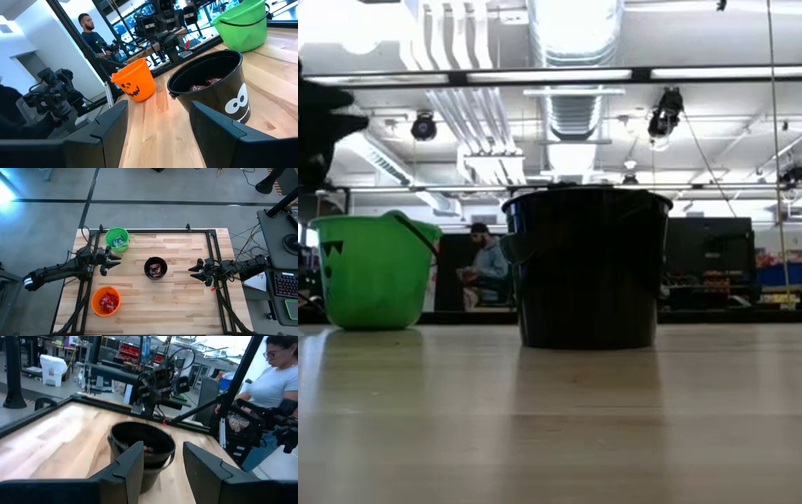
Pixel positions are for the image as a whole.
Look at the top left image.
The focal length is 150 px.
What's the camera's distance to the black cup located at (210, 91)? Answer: Its depth is about 9.1 in.
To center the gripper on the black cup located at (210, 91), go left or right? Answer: Right for the black cup located at (210, 91).
